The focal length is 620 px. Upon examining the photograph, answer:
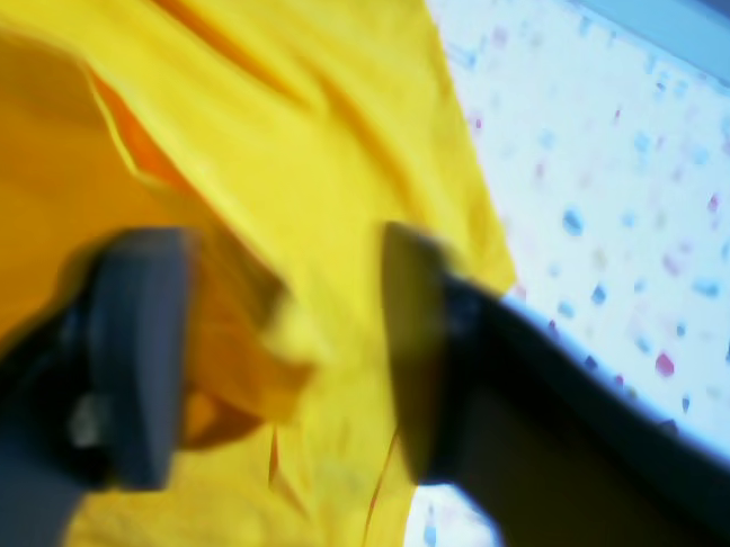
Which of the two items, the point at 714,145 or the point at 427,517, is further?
the point at 714,145

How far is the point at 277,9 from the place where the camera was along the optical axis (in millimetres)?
304

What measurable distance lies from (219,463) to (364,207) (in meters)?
0.14

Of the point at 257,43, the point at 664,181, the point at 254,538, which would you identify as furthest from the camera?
the point at 664,181

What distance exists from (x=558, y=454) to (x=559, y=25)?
1.301 ft

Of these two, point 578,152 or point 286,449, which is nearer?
point 286,449

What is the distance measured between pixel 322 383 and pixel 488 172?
0.16 meters

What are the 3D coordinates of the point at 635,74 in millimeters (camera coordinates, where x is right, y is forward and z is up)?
(174, 434, 130)

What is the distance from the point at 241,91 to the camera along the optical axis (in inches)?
11.17

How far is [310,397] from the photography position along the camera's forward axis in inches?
9.35

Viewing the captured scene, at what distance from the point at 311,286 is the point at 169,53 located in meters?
0.12

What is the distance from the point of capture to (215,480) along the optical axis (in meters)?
0.21

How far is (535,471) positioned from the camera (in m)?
0.08

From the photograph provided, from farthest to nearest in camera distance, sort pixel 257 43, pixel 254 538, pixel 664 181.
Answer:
pixel 664 181
pixel 257 43
pixel 254 538

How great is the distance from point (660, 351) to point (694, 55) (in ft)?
0.79

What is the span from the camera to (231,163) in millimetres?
267

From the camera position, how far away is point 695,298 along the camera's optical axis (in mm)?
382

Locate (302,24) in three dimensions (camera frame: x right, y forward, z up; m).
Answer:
(-0.032, 0.309, 0.125)

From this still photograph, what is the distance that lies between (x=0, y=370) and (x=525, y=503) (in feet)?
0.23

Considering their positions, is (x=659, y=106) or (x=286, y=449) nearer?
(x=286, y=449)

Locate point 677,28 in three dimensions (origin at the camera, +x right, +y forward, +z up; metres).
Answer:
(0.219, 0.477, 0.175)

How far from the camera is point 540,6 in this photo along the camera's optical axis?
41.3 cm

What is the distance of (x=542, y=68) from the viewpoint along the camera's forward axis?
392mm
